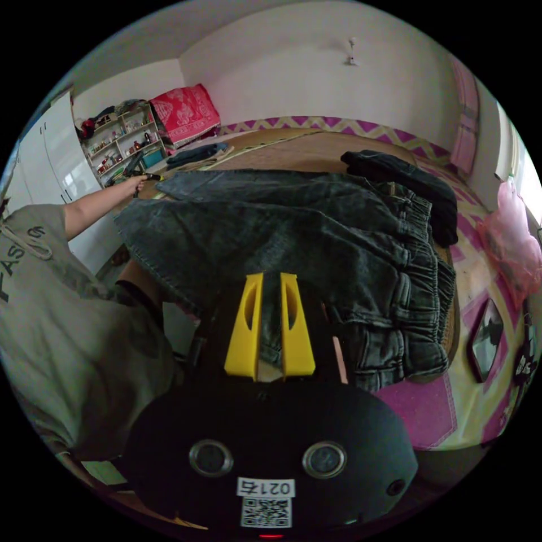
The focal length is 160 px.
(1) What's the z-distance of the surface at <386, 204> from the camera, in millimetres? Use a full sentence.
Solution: From the viewpoint of this photo, the surface at <386, 204> is 352 mm away.
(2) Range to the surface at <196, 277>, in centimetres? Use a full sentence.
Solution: The surface at <196, 277> has a depth from the camera of 32.6 cm.
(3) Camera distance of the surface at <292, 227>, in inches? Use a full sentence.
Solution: The surface at <292, 227> is at a depth of 12.5 in.
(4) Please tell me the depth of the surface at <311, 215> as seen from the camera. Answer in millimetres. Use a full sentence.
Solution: The estimated depth of the surface at <311, 215> from the camera is 306 mm.
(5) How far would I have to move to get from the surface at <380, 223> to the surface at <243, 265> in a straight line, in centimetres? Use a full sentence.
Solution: The distance separating the surface at <380, 223> and the surface at <243, 265> is roughly 32.7 cm.
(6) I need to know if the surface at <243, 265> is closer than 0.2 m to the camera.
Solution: Nope
